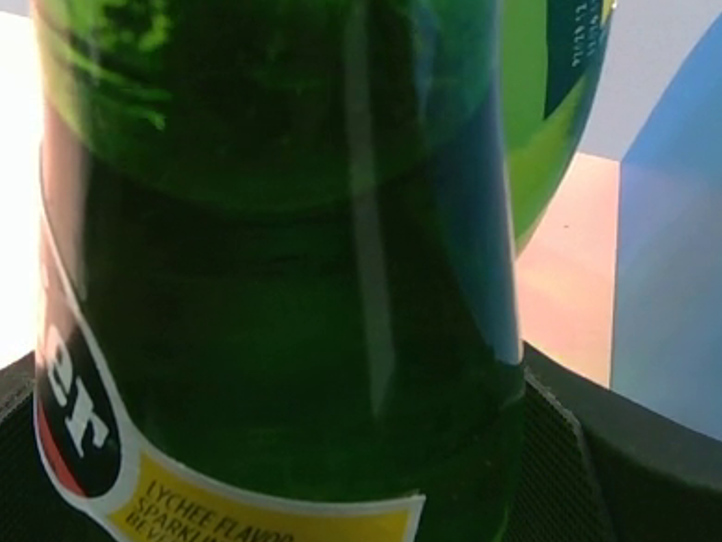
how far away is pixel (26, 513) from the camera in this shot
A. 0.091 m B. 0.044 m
A. 0.091 m
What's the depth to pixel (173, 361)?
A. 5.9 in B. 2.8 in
B. 2.8 in
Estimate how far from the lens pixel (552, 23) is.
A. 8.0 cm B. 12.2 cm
B. 12.2 cm
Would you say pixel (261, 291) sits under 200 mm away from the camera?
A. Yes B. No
A. Yes
